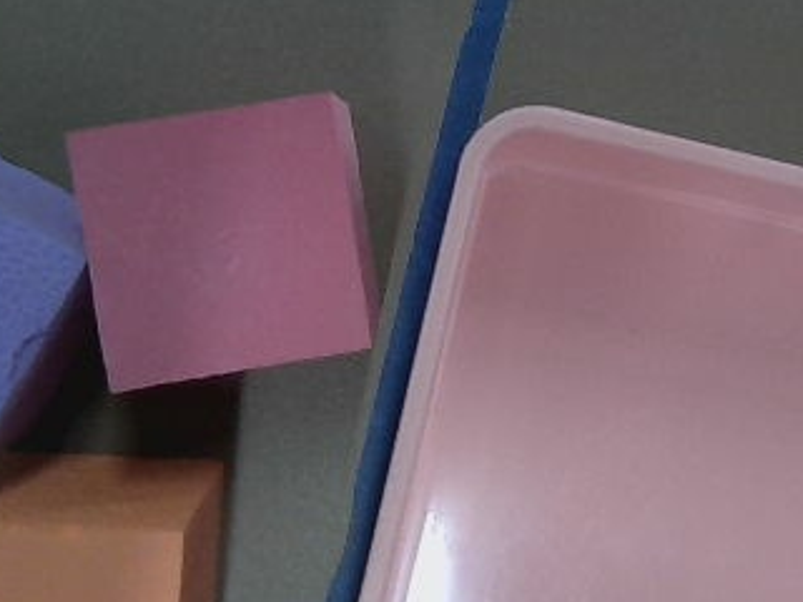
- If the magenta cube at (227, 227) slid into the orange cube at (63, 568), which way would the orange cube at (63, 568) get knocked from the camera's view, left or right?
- Left
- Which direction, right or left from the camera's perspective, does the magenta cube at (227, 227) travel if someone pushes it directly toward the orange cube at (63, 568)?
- Left
